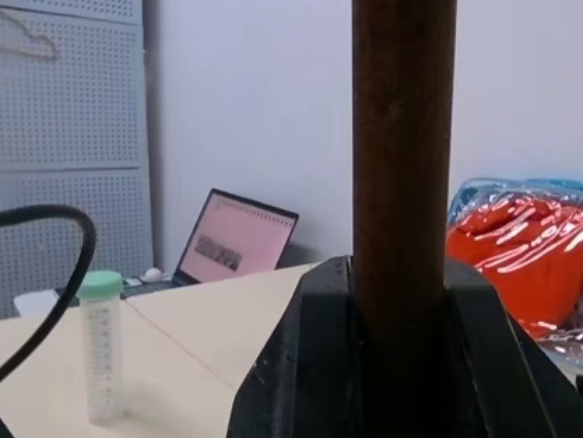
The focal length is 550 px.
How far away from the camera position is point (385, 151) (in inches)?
2.60

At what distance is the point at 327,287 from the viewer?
78mm

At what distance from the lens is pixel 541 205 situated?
66.3cm

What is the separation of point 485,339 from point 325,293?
2.2 centimetres

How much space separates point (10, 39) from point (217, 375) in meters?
1.215

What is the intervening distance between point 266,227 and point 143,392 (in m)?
0.644

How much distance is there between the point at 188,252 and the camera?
4.378ft

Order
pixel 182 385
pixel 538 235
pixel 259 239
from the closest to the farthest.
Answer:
pixel 182 385 < pixel 538 235 < pixel 259 239

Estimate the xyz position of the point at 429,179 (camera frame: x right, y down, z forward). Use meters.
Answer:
(0.017, -0.005, 0.067)

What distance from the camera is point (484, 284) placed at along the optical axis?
76 mm

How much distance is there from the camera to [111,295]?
1.442 ft

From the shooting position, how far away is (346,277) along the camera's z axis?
0.271 ft

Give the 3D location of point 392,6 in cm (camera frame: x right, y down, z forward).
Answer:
(1.2, -2.4, 6.2)

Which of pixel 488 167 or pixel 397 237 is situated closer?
pixel 397 237

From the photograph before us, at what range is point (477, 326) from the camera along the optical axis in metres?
0.067

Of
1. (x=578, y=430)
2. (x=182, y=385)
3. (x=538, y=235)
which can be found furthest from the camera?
(x=538, y=235)

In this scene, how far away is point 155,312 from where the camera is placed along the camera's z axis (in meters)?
0.700

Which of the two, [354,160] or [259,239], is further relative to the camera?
[259,239]

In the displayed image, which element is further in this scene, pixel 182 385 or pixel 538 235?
pixel 538 235

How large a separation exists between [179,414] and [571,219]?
1.576 feet

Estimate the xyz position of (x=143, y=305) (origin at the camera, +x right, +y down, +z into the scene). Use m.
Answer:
(-0.192, 0.114, 0.728)

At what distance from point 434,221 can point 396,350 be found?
0.018m
